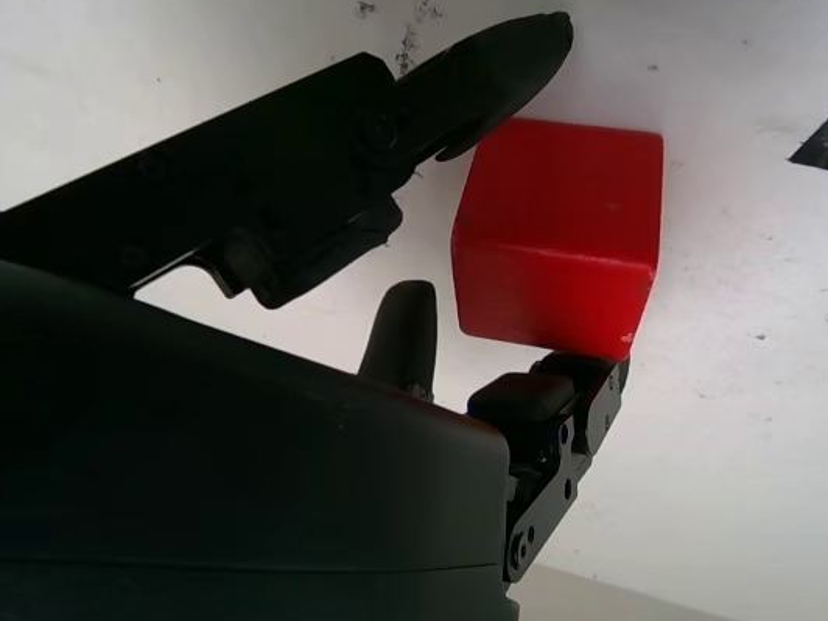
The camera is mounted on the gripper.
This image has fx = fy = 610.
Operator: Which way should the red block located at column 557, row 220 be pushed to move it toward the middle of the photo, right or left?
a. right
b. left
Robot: b.
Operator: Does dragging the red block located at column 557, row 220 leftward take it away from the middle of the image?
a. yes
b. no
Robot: b.
